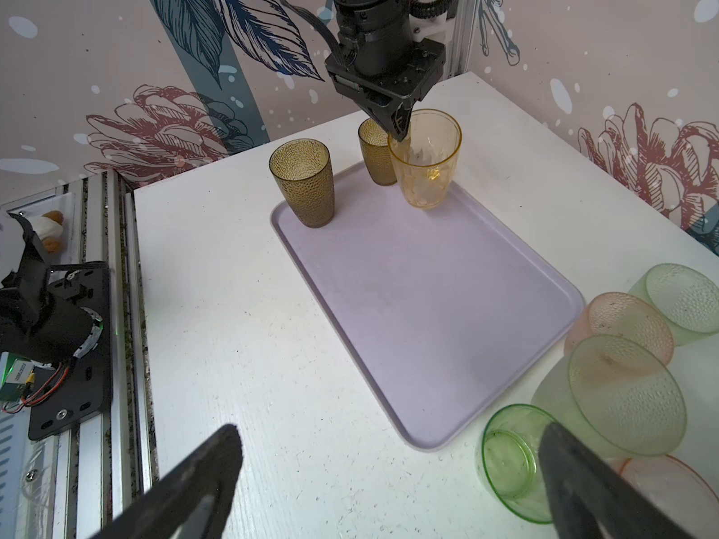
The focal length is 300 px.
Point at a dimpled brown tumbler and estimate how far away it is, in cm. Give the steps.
Location: (313, 187)
Edge pixels: (283, 195), (331, 170)
Span in the image = √((331 − 283)² + (195 − 170)²) = 54 px
Real span ≈ 6.6 cm
Depth = focal length × real span ÷ span in the image = 300 × 6.6 ÷ 54 = 36.7 cm
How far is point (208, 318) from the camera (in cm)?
38.3
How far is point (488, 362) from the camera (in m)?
0.343
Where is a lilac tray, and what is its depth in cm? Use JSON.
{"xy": [448, 307], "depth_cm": 37.9}
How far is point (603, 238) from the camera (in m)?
0.430
